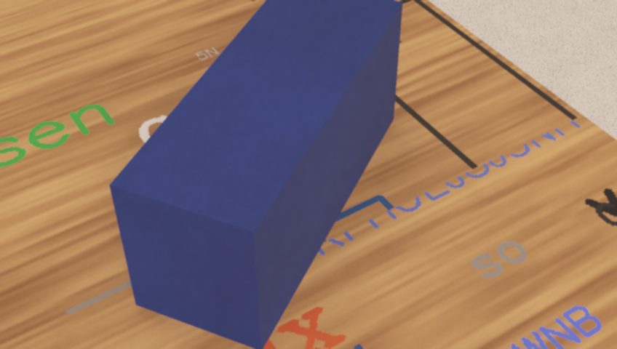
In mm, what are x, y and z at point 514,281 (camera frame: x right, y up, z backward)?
(67, -35, -294)

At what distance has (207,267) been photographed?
0.843 feet

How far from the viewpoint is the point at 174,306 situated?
0.28 m

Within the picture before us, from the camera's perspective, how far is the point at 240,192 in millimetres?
248

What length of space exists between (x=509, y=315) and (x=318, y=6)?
4.80 inches

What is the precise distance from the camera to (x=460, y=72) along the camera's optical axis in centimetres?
37.4

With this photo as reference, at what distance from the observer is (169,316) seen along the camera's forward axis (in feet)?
0.93

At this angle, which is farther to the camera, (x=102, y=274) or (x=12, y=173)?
(x=12, y=173)

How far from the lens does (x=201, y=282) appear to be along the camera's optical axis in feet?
0.86

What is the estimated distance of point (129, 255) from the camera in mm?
270

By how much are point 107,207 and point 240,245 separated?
92 mm

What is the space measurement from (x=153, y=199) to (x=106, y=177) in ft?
0.29

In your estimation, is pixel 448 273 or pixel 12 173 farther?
pixel 12 173

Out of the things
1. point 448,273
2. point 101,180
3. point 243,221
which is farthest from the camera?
point 101,180

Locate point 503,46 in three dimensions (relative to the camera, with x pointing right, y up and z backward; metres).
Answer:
(0.393, 0.258, -1.823)

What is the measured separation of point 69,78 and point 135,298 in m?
0.13

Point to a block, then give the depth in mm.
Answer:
[258,164], 256 mm

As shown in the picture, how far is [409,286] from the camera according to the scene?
0.29 metres
